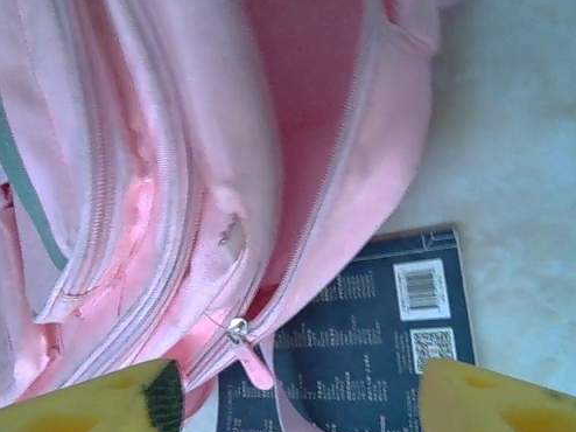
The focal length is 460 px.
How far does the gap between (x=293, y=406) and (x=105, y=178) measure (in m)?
0.19

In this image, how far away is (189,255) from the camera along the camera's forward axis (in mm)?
267

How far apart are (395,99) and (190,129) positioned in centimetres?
11.7

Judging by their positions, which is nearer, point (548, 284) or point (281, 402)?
point (548, 284)

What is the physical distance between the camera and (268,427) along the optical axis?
0.32m

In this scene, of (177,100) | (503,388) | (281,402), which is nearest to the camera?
(503,388)

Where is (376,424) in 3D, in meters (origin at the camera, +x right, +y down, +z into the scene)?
(0.054, 0.128, 0.282)

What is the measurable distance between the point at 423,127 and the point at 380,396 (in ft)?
0.55

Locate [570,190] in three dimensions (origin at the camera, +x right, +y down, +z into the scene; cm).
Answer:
(15.2, -1.4, 23.9)

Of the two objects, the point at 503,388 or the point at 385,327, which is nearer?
the point at 503,388

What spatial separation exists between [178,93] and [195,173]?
4.3cm

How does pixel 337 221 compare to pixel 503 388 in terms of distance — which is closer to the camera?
pixel 503 388

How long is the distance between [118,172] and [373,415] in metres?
0.21

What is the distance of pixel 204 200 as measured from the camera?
10.23 inches

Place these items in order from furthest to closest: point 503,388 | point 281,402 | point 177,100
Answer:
point 281,402
point 177,100
point 503,388

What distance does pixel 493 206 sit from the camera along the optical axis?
0.26 meters

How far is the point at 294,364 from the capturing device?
31.4cm

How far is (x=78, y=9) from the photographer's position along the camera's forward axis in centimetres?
24.1

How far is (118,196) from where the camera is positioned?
0.26m

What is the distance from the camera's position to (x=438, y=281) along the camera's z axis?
10.63 inches

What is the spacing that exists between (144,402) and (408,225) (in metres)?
0.23

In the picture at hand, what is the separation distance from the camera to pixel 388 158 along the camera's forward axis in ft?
0.88

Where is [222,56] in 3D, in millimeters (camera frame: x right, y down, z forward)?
(-34, -83, 236)
